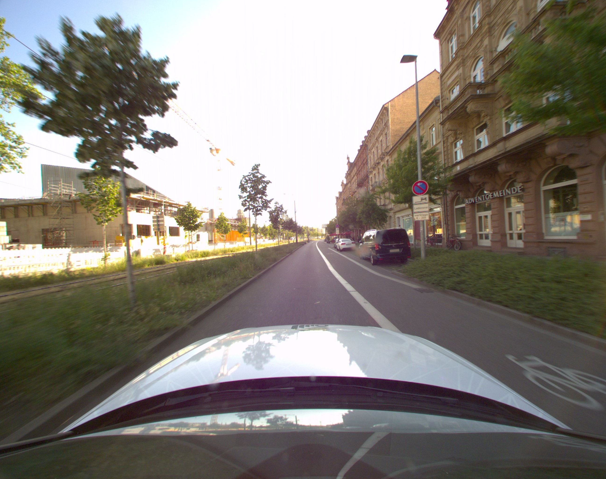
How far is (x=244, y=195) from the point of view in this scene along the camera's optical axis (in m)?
14.8

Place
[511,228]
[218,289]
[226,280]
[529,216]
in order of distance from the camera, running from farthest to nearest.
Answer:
[511,228] > [529,216] > [226,280] > [218,289]

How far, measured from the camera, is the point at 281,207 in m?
23.9

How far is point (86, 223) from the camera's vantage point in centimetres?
4125

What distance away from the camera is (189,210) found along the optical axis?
24.7 metres

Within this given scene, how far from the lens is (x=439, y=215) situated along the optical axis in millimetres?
19834

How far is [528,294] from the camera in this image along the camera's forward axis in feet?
13.9

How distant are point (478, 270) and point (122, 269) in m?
18.0

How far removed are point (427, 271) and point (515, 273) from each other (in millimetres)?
2655

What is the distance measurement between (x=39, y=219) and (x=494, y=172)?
66644 mm

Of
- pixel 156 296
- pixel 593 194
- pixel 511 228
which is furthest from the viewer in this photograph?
pixel 511 228

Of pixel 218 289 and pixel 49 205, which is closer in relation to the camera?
pixel 218 289

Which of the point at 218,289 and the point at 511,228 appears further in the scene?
the point at 511,228

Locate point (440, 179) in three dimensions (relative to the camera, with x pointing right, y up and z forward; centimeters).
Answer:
(776, 335, 1269)

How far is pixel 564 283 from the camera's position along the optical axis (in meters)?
4.02

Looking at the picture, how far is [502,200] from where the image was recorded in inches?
508

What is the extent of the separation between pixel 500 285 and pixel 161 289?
24.8 ft

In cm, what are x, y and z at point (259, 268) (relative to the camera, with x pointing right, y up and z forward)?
(-198, -133, 1045)

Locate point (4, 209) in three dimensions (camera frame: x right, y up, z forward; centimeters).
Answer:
(-5604, 550, 4372)

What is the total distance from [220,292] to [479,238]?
16913 millimetres

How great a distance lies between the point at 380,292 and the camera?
6096 millimetres

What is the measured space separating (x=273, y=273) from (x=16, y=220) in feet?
205

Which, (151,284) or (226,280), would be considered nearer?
(151,284)
